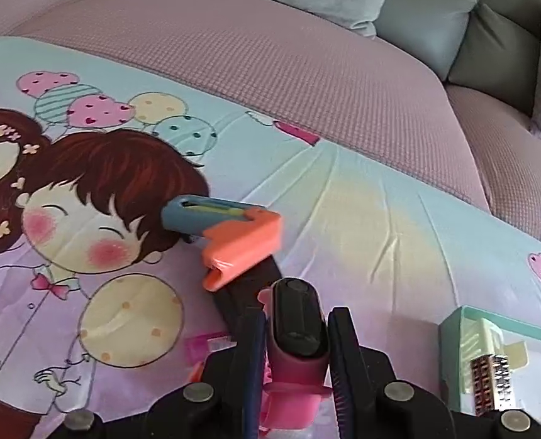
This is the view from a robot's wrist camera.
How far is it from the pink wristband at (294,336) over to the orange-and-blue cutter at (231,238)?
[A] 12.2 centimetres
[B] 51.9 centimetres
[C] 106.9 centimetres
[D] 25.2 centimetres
A
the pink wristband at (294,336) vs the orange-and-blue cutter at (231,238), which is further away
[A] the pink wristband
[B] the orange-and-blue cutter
B
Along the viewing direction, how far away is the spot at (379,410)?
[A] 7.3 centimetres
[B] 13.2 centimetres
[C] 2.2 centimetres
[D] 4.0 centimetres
A
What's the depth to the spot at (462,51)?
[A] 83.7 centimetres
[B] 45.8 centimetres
A
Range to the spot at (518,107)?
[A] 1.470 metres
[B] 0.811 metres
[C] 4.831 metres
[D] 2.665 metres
B
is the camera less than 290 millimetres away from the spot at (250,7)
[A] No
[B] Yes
A
